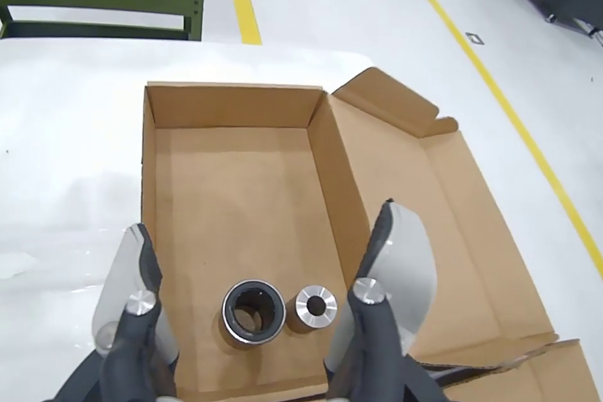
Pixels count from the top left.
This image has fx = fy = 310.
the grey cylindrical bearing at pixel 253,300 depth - 27.5 centimetres
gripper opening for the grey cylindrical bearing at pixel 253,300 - 5.1 centimetres
